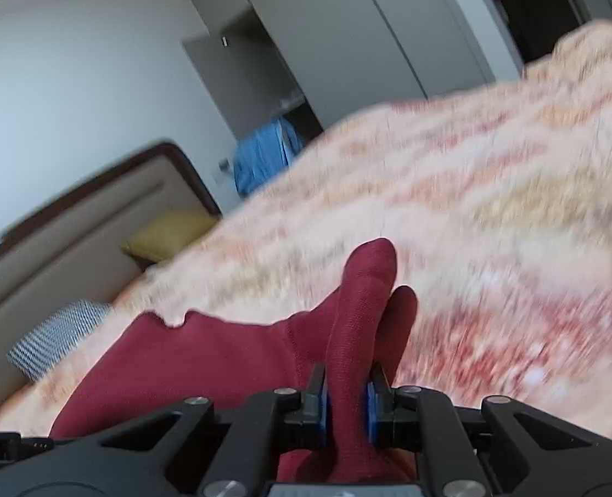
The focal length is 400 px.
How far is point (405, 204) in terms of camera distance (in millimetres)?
597

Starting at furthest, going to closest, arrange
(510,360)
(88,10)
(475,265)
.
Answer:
(88,10) → (475,265) → (510,360)

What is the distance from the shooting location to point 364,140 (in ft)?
4.62

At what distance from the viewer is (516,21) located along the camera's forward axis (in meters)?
3.13

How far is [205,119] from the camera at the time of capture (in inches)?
111.20

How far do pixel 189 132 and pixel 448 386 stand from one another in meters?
2.75

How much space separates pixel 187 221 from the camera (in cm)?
195.2

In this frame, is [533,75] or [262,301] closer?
[262,301]

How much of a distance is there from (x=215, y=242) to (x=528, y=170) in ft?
2.99

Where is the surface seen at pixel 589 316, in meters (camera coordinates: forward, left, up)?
(0.206, -0.174, -0.040)

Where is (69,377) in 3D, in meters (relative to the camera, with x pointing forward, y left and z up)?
(0.751, 0.520, -0.267)

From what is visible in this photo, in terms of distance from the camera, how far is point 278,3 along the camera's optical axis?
8.818 ft

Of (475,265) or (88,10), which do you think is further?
(88,10)

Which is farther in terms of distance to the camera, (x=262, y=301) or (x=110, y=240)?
(x=110, y=240)

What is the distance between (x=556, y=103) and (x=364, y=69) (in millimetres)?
2269

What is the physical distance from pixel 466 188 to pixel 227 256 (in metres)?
0.58

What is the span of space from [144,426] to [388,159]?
1.00 m

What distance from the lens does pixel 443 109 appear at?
124.3 centimetres

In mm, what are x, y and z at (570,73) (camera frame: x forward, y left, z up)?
(789, -635, 450)

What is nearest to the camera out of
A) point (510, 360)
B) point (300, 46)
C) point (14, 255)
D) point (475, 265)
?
point (510, 360)

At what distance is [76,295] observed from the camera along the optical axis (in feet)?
5.23

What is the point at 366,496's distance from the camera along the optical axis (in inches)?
2.11

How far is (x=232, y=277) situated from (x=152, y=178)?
1.62 m
